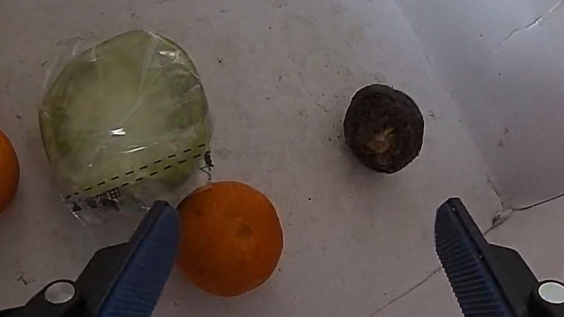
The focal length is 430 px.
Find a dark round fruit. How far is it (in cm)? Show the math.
Location: (383, 129)
Edges: (365, 166), (402, 91)
Span in pixels = sqrt((402 - 365)**2 + (166 - 91)**2) = 84 px
Actual span ~ 4.0 cm
Depth = focal length * actual span / span in pixels = 430 * 4.0 / 84 = 20.5 cm
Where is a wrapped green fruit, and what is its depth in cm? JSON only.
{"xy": [127, 118], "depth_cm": 13.1}
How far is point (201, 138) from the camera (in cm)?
13.5
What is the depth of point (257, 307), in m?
0.158
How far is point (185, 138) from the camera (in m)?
0.133
